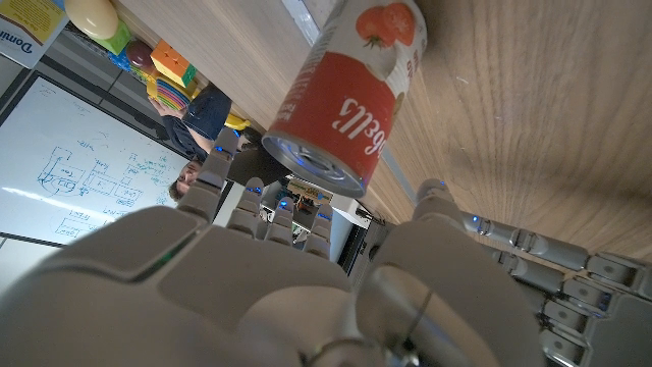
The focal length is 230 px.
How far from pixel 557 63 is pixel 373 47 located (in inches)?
3.98

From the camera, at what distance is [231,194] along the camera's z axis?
206.0 centimetres

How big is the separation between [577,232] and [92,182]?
198.1cm

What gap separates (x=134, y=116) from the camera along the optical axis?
141.5 centimetres

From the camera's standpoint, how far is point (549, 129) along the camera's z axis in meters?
0.159

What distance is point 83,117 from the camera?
1264mm

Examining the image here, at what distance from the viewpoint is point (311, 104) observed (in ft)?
0.358

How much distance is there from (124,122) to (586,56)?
74.22 inches

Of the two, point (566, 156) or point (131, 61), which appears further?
point (131, 61)

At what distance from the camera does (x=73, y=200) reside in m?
1.306

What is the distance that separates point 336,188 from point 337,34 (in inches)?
3.26

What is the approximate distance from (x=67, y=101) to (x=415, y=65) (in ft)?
5.997

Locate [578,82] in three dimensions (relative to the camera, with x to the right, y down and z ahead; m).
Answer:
(0.141, -0.054, 0.125)

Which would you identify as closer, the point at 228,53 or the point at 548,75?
the point at 548,75

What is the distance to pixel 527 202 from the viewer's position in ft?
0.828

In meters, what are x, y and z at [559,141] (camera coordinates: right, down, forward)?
(0.172, -0.032, 0.163)

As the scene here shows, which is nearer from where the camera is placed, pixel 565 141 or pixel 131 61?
pixel 565 141

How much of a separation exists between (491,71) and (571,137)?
0.248 ft

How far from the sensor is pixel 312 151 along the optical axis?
0.347 ft

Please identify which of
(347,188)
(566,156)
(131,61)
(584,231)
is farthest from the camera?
(131,61)

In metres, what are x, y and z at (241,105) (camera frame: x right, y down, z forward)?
(-0.144, -0.140, 0.409)

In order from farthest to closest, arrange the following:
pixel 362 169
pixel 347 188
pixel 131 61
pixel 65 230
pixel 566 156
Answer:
pixel 65 230 > pixel 131 61 > pixel 566 156 > pixel 347 188 > pixel 362 169

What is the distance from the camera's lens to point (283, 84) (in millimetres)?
276
